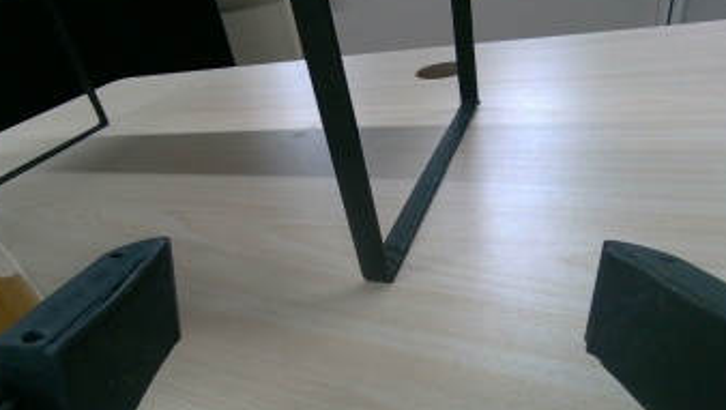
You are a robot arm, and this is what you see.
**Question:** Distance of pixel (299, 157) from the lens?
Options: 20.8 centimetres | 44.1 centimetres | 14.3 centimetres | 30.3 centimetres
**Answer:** 44.1 centimetres

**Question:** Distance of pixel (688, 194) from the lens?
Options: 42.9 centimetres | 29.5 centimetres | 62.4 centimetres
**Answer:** 29.5 centimetres

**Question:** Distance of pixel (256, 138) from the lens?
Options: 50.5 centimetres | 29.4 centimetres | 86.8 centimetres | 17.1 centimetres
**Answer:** 50.5 centimetres

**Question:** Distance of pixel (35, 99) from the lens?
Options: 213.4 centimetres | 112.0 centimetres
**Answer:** 112.0 centimetres

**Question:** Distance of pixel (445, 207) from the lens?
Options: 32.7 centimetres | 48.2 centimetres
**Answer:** 32.7 centimetres

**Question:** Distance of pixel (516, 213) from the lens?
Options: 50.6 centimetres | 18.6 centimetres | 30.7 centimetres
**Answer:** 30.7 centimetres

